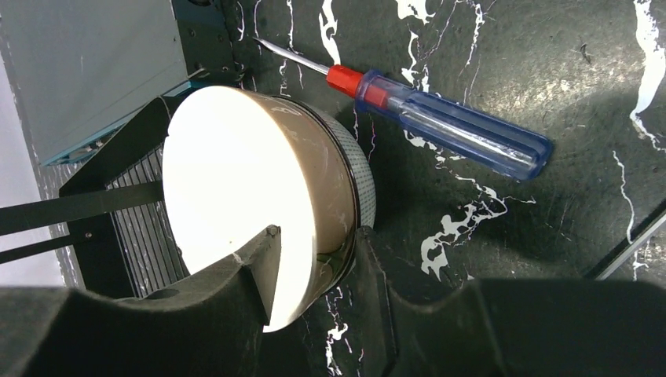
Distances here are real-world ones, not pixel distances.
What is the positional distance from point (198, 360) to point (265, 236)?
6.5 centimetres

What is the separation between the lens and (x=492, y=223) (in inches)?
6.81

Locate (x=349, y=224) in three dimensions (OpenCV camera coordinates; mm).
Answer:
(7, 14, 148)

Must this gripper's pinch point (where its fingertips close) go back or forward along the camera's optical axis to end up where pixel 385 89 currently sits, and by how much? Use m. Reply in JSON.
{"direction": "forward", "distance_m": 0.025}

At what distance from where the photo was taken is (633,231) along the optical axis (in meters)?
0.139

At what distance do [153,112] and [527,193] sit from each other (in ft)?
0.797

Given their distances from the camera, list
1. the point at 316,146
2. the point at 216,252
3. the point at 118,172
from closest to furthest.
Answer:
1. the point at 316,146
2. the point at 216,252
3. the point at 118,172

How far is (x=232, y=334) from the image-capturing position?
7.5 cm

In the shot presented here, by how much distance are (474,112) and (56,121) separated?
50.4cm

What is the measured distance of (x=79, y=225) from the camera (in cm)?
38.9

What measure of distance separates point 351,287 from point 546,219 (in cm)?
13.0

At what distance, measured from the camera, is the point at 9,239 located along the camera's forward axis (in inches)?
26.63

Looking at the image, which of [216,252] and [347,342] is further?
[347,342]

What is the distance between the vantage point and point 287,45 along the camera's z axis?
0.765 feet

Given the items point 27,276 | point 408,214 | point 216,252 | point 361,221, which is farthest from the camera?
point 27,276

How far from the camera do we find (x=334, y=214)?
13.9 cm

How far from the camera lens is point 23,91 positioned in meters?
0.492

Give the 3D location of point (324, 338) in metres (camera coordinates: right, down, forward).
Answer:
(-0.007, 0.114, 0.264)

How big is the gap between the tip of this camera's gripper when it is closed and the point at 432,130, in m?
0.073

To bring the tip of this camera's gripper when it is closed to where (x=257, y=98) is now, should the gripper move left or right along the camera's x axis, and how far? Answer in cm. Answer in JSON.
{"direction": "left", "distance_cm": 2.2}

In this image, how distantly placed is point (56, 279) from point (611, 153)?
37.37 inches

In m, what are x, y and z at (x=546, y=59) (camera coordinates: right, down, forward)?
(0.093, -0.058, 0.147)

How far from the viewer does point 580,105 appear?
0.142 meters

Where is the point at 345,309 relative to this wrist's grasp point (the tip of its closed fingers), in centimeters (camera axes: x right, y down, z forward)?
(1.6, 6.7, 9.6)

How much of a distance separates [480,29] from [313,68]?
0.095 metres

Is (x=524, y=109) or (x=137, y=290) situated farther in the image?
(x=137, y=290)
